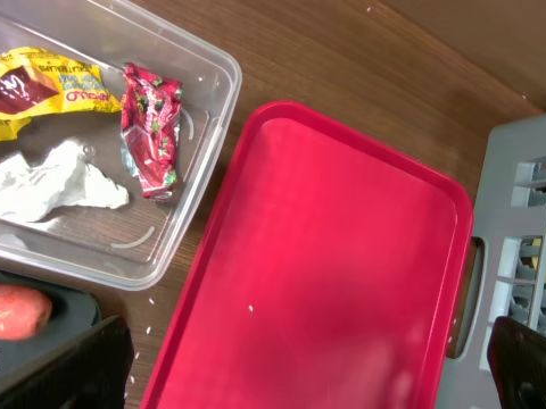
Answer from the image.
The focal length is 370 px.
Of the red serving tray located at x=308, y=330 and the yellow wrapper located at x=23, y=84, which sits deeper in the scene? red serving tray
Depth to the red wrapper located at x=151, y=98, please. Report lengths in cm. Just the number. 32.9
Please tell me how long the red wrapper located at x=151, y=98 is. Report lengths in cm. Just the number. 10.9
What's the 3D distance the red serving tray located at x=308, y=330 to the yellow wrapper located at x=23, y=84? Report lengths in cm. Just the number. 32.0
